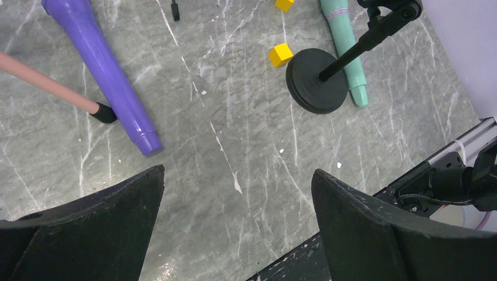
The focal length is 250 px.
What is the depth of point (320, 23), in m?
0.467
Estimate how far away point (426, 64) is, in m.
0.554
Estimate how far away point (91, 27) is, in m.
0.294
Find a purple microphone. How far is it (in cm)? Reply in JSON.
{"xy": [71, 12], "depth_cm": 28.4}
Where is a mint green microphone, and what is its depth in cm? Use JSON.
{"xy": [357, 89], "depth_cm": 43.5}
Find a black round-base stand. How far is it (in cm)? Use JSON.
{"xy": [320, 96], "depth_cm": 40.9}
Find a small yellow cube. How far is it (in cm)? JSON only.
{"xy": [280, 54], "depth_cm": 38.9}
